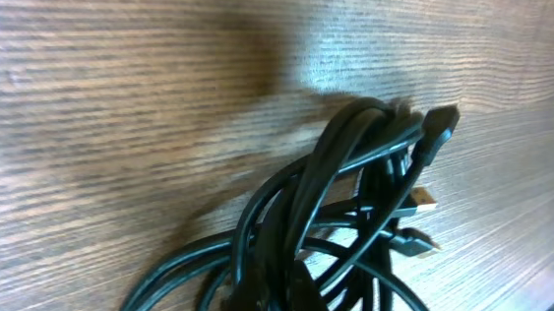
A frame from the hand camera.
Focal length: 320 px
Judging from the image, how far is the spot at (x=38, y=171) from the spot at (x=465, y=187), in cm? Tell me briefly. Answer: Measured in 3D, the distance from the spot at (x=38, y=171) to the spot at (x=465, y=187) is 25.7 centimeters.
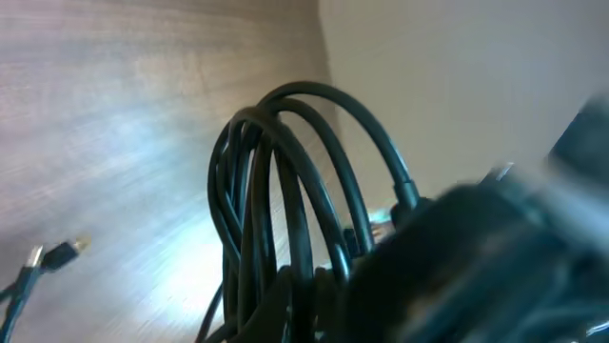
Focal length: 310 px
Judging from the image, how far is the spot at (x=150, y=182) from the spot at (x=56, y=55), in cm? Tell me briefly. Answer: Measured in 3D, the distance from the spot at (x=150, y=182) to the spot at (x=56, y=55) is 13.5 centimeters.
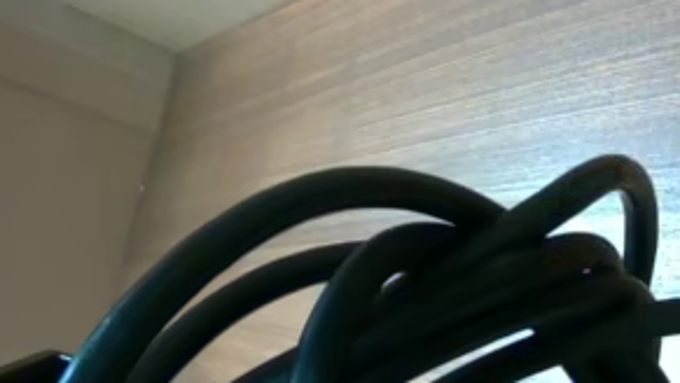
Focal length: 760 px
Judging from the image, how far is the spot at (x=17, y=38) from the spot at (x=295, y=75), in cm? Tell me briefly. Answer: Measured in 3D, the distance from the spot at (x=17, y=38) to the spot at (x=295, y=75) is 38.0 centimeters.
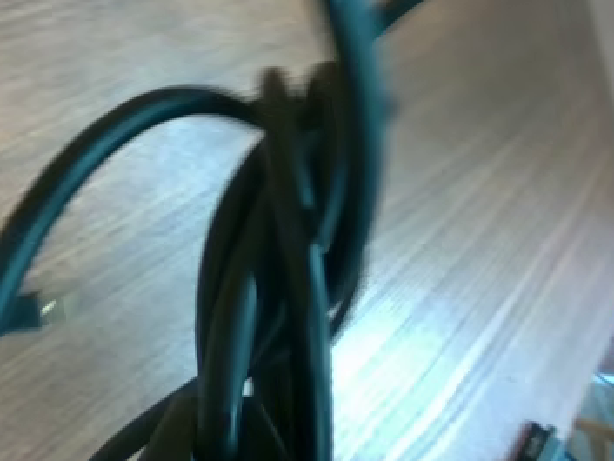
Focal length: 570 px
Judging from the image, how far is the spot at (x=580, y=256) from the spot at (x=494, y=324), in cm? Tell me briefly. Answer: Measured in 3D, the distance from the spot at (x=580, y=256) to the spot at (x=494, y=324) is 19.3 centimeters.
